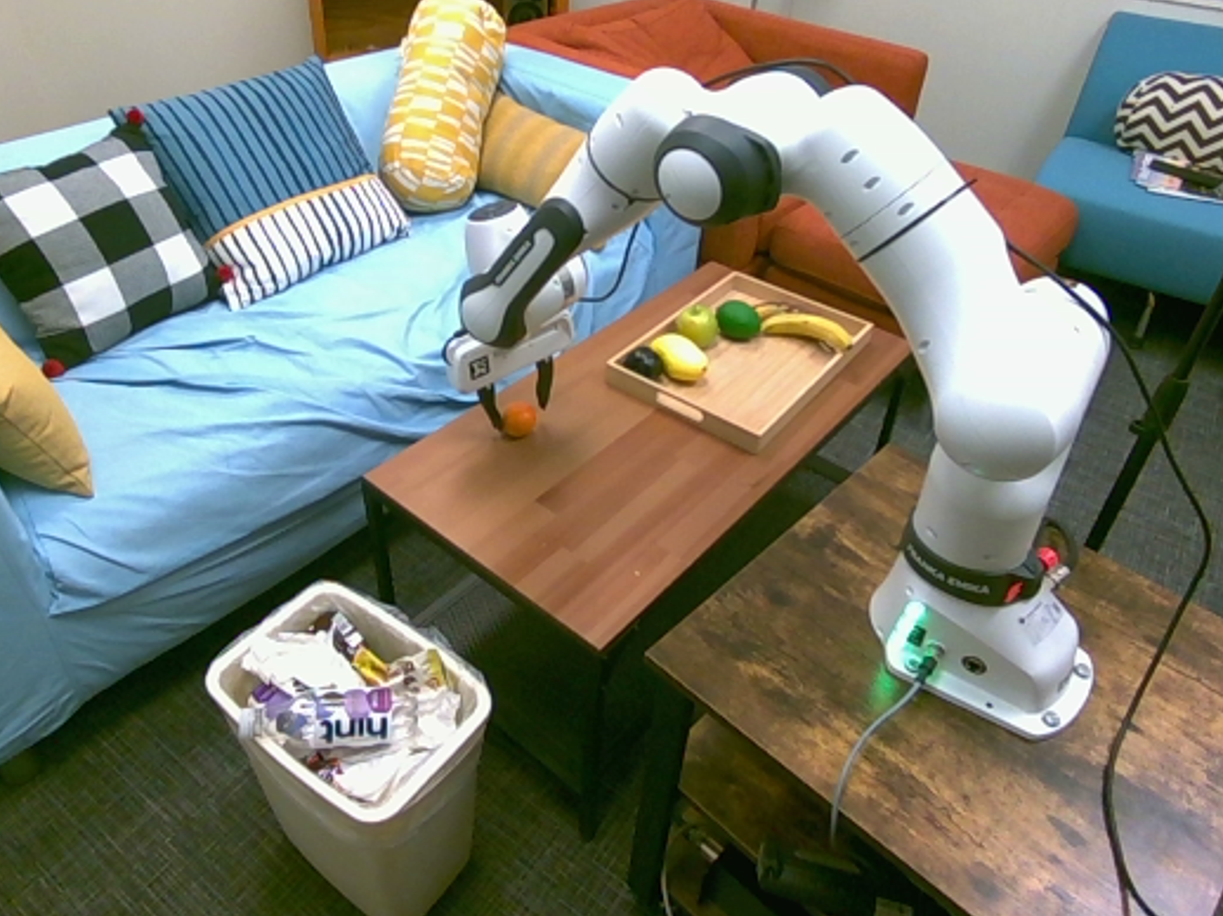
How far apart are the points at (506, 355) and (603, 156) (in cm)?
41.6
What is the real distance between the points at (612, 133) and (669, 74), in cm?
8.5
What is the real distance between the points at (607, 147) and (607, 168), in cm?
2.2
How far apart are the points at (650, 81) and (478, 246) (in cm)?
36.8
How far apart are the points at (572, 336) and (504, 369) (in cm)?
11.8
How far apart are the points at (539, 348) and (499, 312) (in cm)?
24.3
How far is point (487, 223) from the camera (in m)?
1.203
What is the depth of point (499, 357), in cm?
132.8
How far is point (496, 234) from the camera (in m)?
1.208
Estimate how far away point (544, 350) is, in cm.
136.9
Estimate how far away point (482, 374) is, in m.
1.324
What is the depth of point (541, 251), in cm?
105.5
